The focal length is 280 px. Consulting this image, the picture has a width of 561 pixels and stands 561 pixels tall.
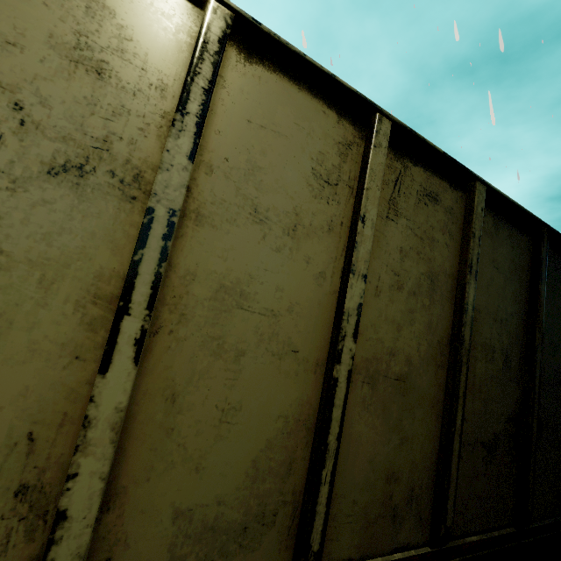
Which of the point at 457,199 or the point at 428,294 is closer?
the point at 428,294

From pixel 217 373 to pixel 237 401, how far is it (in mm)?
187

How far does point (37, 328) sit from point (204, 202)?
34.5 inches

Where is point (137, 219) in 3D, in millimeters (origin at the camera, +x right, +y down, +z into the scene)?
(-654, -278, 1279)

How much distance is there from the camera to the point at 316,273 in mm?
1698

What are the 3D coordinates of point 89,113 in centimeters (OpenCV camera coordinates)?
(-83, -72, 122)

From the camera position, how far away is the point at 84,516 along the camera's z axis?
3.52ft

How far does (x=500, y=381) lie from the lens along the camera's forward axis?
2510 mm

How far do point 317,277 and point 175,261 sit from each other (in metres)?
0.81

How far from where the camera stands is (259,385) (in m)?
1.50

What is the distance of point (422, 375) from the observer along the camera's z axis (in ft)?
6.76

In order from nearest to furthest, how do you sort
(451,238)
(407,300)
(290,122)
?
(290,122), (407,300), (451,238)

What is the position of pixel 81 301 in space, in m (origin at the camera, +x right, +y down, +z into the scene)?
(-0.83, 0.09, 1.17)

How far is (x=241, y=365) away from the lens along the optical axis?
146 centimetres

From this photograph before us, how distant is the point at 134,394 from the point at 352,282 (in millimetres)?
1284

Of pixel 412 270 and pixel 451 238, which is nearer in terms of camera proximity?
pixel 412 270

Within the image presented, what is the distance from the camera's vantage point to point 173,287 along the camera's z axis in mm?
1332

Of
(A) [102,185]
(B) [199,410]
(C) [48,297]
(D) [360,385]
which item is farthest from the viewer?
(D) [360,385]

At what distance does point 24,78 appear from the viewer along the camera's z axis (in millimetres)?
1124

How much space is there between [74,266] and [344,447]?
1.75 m

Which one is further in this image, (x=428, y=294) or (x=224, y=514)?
(x=428, y=294)

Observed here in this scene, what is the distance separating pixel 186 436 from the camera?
4.34ft

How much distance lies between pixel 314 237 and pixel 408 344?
106 centimetres
